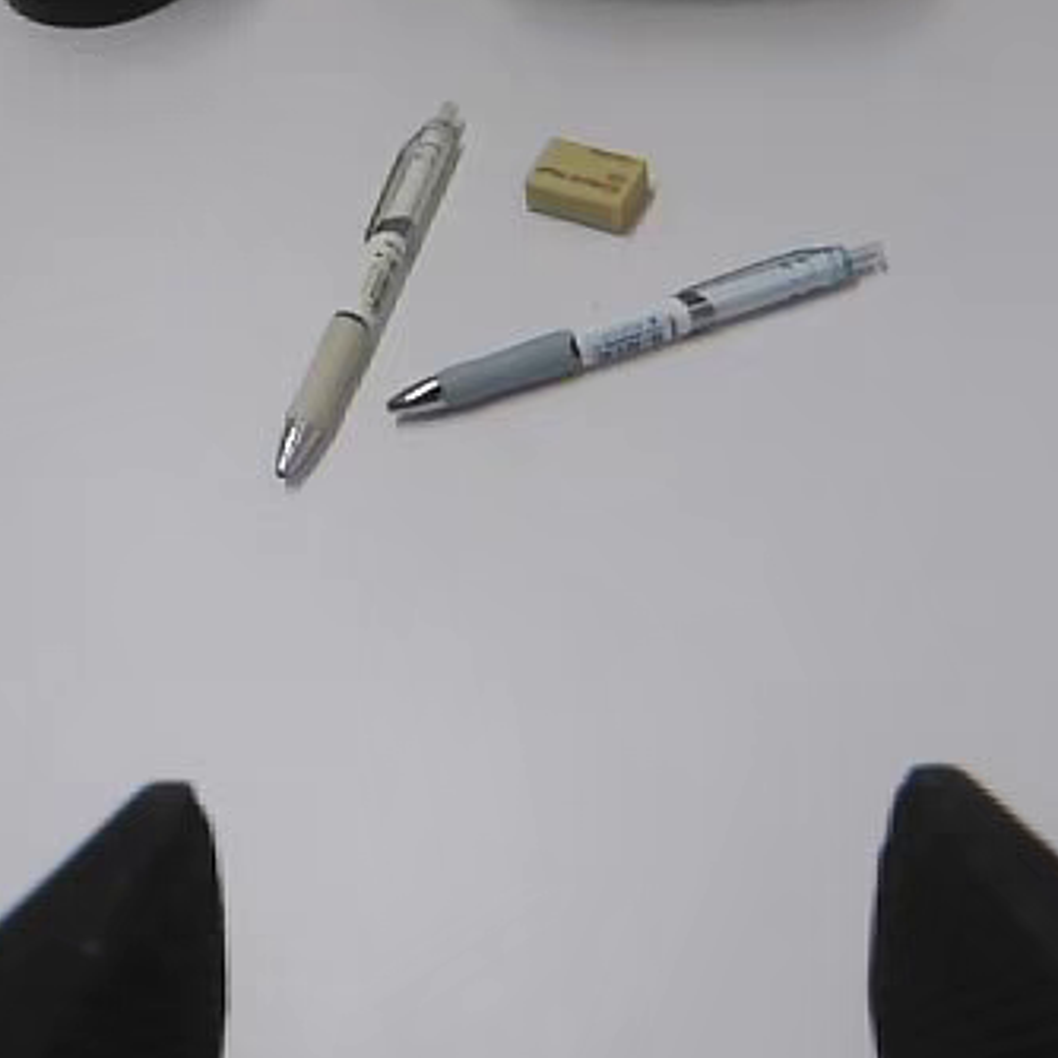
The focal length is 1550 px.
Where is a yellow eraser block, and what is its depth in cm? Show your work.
Position in the image: (584, 185)
Edges: (534, 170), (646, 201)
Size in the image = sqrt((646 - 534)^2 + (201 - 170)^2) = 116 px
Real size: about 3.4 cm
Depth = focal length * real size / size in the image = 1550 * 3.4 / 116 = 45.4 cm
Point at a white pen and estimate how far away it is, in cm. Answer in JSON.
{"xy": [422, 169], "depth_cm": 46.4}
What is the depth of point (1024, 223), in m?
0.44
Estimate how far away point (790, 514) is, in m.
0.39
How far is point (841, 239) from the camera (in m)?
0.44
